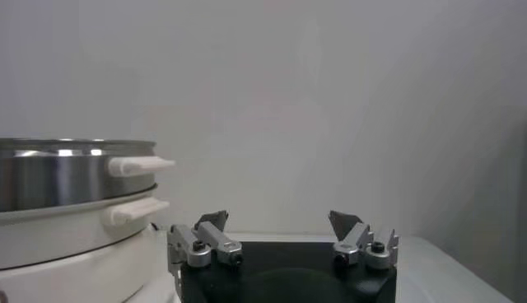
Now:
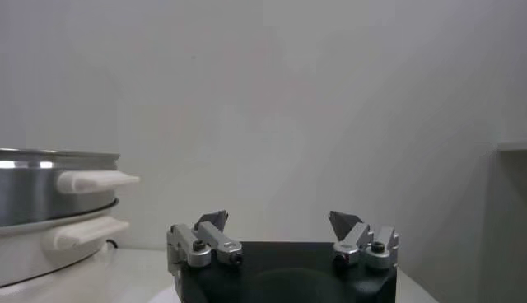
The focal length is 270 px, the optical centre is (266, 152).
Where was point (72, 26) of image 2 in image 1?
[99, 26]
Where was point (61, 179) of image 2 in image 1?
[111, 164]
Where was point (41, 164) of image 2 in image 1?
[92, 151]
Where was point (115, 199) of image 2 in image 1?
[155, 183]
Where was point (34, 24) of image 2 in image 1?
[66, 28]
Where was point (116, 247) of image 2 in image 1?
[157, 229]
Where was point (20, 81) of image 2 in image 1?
[60, 83]
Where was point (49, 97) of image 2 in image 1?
[86, 95]
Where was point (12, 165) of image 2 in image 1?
[70, 153]
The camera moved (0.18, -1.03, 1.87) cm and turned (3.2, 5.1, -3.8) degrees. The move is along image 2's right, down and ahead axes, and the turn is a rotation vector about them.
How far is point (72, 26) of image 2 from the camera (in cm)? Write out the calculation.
Match in image 1: (99, 26)
Lens distortion: small
Corrected for the turn = (99, 26) rotated by (-3.2, -5.1, 3.8) degrees = (78, 25)
Parallax in x = 78 - 72 = 6 px, too small to triangulate
Depth by eye ≈ 65.7 cm
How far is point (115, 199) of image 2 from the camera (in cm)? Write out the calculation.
Match in image 1: (155, 183)
Lens distortion: small
Corrected for the turn = (155, 183) rotated by (-3.2, -5.1, 3.8) degrees = (122, 191)
Parallax in y = 191 - 199 = -8 px, too small to triangulate
Depth by eye ≈ 39.2 cm
